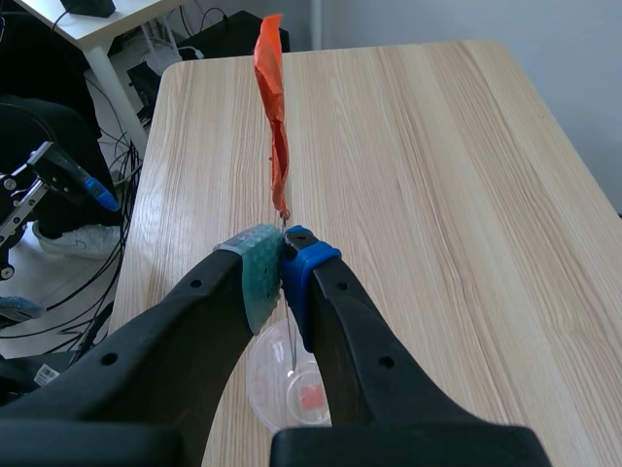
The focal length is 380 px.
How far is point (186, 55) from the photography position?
115.1 centimetres

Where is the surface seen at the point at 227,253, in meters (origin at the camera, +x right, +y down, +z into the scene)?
(-0.024, 0.006, 0.102)

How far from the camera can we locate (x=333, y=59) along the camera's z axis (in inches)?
26.17

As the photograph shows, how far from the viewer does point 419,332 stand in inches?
15.43

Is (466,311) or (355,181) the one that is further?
(355,181)

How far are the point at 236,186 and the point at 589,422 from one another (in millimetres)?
457

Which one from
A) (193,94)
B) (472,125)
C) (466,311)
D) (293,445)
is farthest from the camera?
(193,94)

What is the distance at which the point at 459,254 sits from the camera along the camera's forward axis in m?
0.442

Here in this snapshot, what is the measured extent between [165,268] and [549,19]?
97.1cm

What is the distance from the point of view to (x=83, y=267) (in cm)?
127.7

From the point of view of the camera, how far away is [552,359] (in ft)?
1.223

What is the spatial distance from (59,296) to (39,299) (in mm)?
68

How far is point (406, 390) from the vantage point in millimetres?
61

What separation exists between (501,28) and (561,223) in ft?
2.331

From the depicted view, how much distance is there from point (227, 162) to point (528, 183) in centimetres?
40.7

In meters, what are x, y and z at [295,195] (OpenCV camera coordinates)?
(-0.028, -0.047, 0.496)

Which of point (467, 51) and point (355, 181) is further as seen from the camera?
point (467, 51)

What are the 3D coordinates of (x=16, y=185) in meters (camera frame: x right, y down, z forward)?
(-0.268, -0.041, 0.333)

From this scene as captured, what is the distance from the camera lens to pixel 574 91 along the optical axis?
0.907 meters

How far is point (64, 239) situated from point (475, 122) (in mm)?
1284

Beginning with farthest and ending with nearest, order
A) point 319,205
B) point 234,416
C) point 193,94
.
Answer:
1. point 193,94
2. point 319,205
3. point 234,416

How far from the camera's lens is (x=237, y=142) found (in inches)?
21.83
